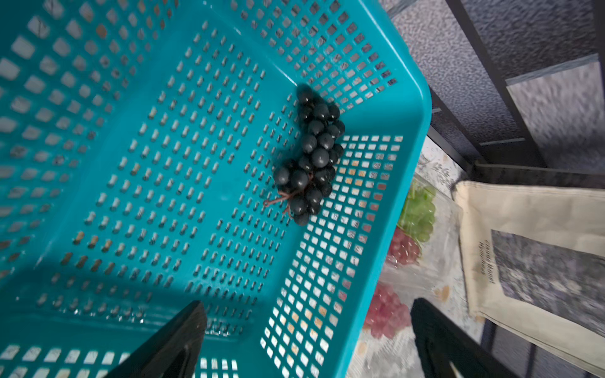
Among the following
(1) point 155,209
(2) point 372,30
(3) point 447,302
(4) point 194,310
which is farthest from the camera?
(3) point 447,302

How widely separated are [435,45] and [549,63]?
134 millimetres

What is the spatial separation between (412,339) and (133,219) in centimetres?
22.1

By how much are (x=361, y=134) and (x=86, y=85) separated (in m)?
0.248

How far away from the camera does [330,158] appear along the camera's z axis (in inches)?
9.49

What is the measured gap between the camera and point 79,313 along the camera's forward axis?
0.568 ft

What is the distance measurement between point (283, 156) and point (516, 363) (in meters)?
0.862

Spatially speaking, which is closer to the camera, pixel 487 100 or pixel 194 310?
pixel 194 310

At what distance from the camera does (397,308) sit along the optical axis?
33.2cm

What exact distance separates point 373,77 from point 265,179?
15.1 cm

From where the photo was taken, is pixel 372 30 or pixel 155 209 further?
pixel 155 209

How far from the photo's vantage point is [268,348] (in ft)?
0.764

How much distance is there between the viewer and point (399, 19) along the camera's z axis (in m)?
0.269

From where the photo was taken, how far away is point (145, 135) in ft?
0.608

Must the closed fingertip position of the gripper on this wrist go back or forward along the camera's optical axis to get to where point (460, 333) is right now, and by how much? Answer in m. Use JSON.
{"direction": "back", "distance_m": 0.028}

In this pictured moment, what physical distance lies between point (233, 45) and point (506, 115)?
17.34 inches

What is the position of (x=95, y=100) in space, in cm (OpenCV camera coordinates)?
(-15.9, -6.2, 16.1)

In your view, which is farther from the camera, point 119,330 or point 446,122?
point 446,122

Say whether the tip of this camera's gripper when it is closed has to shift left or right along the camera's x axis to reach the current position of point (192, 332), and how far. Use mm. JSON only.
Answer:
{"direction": "left", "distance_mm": 45}

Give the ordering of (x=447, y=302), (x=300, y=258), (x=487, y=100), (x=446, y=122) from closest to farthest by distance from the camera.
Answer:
(x=300, y=258)
(x=487, y=100)
(x=446, y=122)
(x=447, y=302)

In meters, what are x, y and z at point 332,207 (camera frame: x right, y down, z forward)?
(0.032, 0.022, 0.247)

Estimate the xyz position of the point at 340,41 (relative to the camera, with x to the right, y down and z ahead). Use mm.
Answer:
(31, -122, 189)

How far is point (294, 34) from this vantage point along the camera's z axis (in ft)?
0.657

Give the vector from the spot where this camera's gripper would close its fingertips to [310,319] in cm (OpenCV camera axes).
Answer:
(0.5, 7.4, 11.9)

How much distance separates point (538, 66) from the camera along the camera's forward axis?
0.270 m

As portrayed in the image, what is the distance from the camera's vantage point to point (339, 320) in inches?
7.45

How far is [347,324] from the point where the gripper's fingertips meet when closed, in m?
0.112
